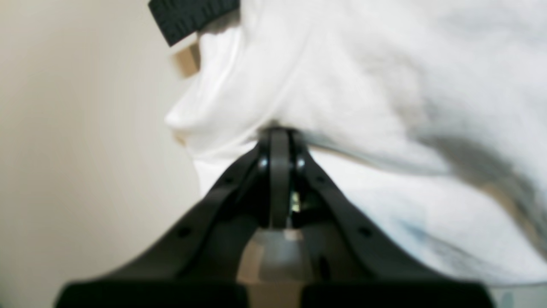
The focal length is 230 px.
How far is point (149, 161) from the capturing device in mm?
151

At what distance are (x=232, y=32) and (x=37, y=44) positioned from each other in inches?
6.52

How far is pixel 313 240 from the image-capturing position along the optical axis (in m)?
0.086

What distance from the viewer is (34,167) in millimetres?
191

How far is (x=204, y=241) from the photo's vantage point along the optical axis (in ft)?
0.203

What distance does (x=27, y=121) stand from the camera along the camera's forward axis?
187mm

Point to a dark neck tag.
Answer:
(190, 17)

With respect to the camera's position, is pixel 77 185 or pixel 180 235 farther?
pixel 77 185

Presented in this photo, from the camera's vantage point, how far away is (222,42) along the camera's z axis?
0.127 meters

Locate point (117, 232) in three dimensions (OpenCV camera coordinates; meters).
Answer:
(-0.117, 0.055, 0.168)

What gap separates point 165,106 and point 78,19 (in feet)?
0.308

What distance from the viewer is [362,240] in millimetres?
61

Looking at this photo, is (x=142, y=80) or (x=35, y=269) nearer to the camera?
(x=142, y=80)

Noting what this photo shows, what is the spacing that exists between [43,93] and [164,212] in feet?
0.452

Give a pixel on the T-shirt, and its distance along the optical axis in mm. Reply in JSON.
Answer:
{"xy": [363, 85], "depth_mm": 115}

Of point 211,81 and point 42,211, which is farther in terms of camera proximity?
point 42,211

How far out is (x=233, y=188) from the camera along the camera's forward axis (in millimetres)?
82

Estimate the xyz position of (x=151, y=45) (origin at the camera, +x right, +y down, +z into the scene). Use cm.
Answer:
(-7.7, -6.7, 14.0)

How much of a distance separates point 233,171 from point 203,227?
0.101ft
